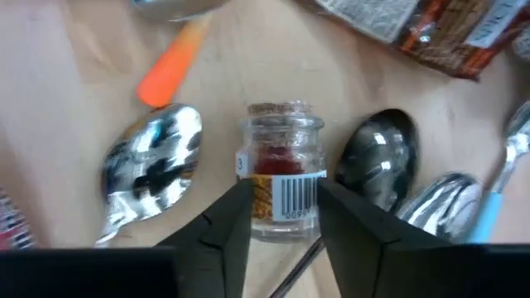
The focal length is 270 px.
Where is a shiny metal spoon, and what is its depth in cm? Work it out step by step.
Pixel: (153, 165)
Edges: (117, 139), (168, 208)
Apparent size = √((168 - 117)² + (208 - 139)²) = 86 px
Physical size ≈ 4.2 cm
Distance from the camera = focal length × physical size / apparent size = 270 × 4.2 / 86 = 13.2 cm
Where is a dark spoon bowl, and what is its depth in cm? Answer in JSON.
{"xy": [377, 165], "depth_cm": 13.2}
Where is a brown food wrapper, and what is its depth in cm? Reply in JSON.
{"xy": [431, 24], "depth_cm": 12.4}
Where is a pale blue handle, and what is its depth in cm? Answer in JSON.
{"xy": [485, 206], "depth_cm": 15.0}
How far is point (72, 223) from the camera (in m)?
0.137
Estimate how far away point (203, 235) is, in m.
0.063
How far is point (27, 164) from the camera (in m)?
0.134
